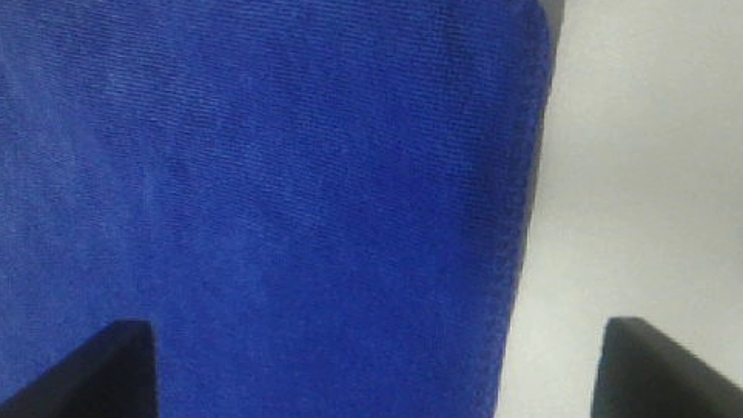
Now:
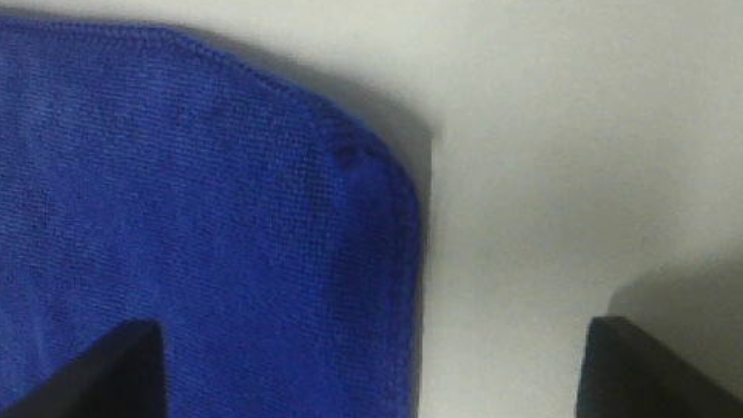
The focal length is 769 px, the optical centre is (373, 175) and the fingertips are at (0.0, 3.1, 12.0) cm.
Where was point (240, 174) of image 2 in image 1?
[380, 25]
